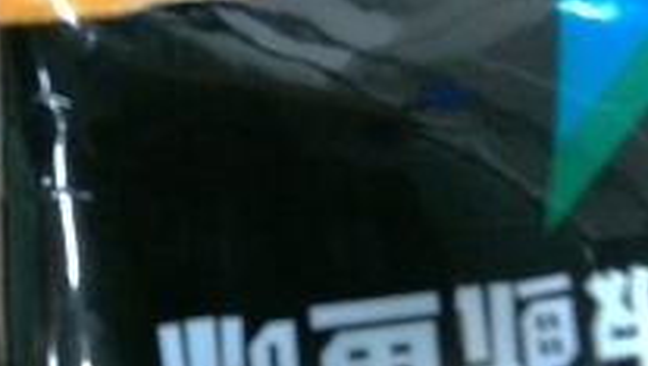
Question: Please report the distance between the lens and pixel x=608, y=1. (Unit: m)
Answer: 0.037

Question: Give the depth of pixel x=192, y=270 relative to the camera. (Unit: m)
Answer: 0.030

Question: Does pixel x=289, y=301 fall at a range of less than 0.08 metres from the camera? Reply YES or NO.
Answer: YES

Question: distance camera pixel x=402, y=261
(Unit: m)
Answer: 0.032

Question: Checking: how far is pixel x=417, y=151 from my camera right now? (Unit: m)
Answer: 0.033

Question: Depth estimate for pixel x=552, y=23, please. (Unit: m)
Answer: 0.036

